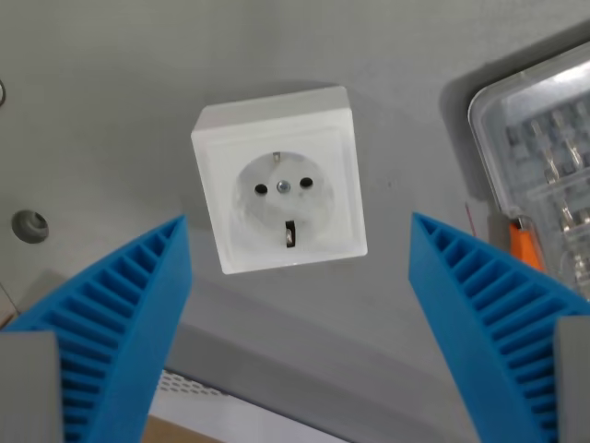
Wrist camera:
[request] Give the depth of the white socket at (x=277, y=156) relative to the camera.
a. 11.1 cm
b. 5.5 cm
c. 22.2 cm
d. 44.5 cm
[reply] c
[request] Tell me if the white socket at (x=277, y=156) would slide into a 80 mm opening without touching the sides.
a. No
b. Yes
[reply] b
